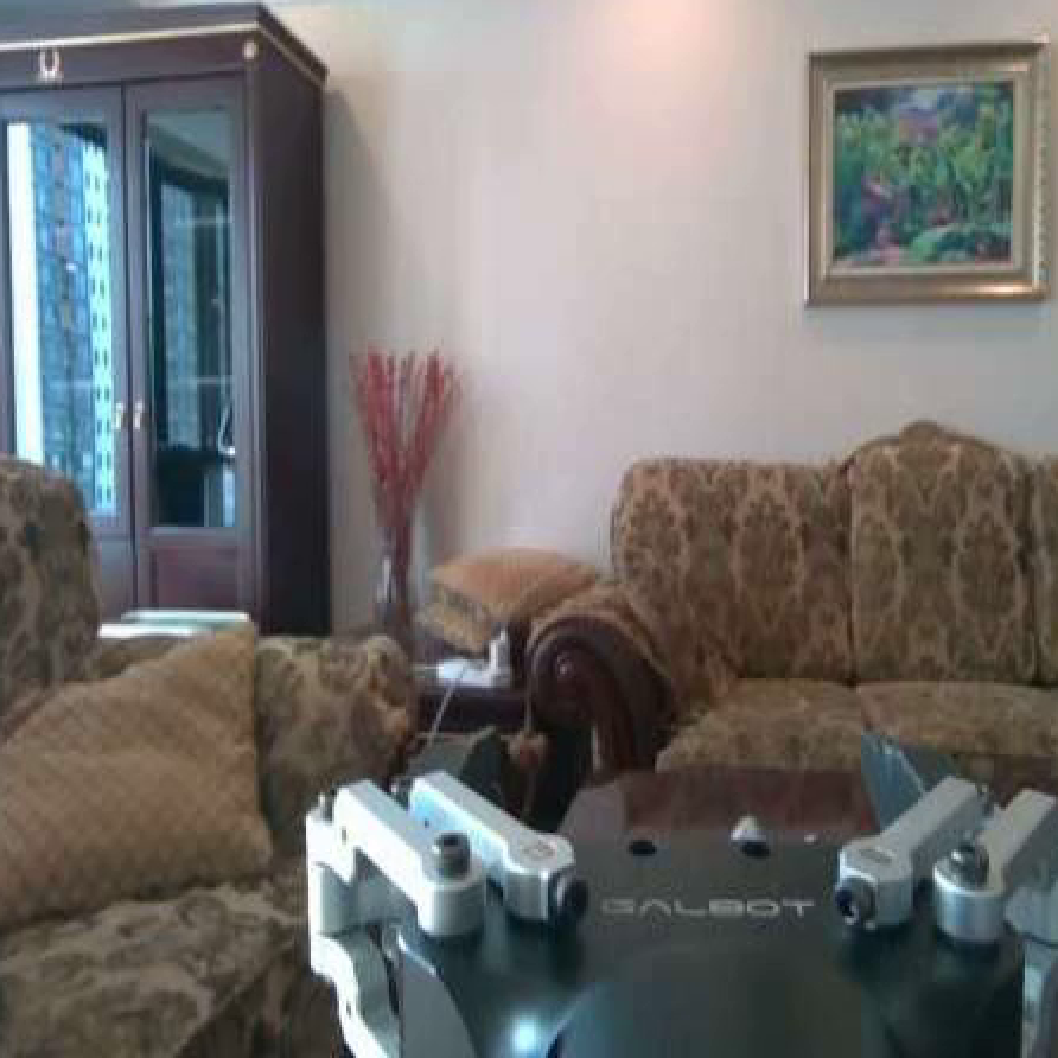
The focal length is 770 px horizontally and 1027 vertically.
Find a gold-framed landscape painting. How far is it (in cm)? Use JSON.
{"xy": [926, 134], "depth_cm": 268.3}
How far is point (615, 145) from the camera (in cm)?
283.9
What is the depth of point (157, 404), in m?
2.635
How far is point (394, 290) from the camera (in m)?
2.948
